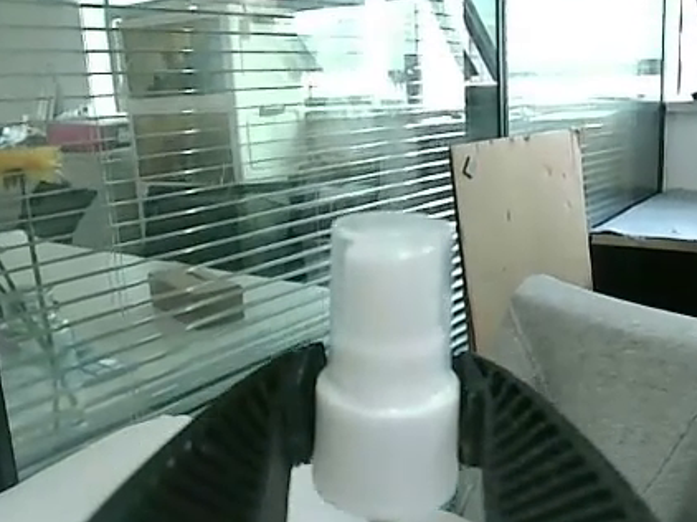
Is it the case that the surface at <421, 121> is closer to the camera than the surface at <355, 465>?
No
Depth to the surface at <278, 190>, please. In millimetres, please. A rough figure will do. Number only.
931
What is the distance between the camera and the surface at <365, 132>, in millimetres? A rough figure will do. Number only.
1042
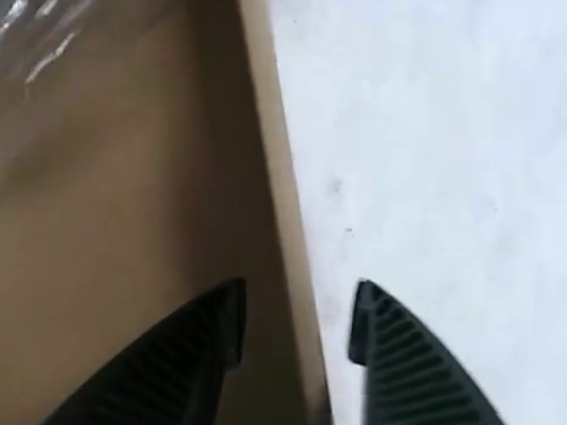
Is it the case that the surface at <545, 189> is closer to the camera than the surface at <435, 365>?
No
Depth to the surface at <381, 233>, please. In millimetres, please. A rough figure will do. Number only.
169
What is the distance between the camera and the surface at <447, 159>, in millimetres? A rough figure will do. Number only.
170
